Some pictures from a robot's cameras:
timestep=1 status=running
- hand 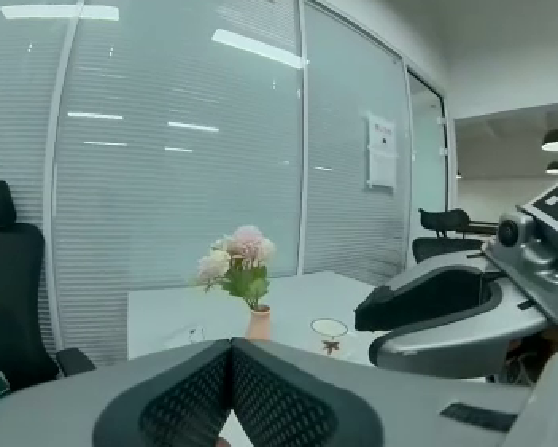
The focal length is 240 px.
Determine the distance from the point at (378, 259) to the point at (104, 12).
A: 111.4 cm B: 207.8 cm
B
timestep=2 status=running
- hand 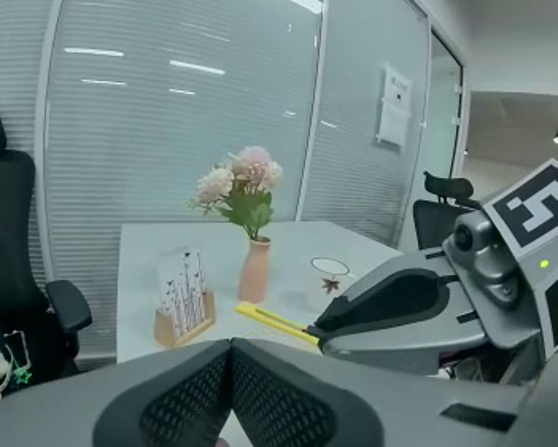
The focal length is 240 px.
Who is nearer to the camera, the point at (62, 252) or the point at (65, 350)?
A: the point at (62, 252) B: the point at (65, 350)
B
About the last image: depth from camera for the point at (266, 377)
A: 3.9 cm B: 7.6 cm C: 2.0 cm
B
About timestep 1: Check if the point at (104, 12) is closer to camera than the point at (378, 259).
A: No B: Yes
B
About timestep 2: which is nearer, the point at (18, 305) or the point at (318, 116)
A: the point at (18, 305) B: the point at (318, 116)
A
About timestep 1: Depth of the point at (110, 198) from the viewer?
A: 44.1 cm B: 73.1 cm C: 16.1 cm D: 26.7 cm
B
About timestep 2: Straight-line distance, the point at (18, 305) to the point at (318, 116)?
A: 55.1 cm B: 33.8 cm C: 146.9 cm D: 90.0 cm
C
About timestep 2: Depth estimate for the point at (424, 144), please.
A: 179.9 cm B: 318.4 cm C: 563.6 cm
A
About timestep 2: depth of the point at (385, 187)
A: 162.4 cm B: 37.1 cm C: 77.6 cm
A
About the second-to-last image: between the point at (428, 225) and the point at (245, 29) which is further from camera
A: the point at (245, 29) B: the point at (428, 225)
B
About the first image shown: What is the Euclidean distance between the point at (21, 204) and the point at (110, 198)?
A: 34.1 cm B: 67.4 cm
A
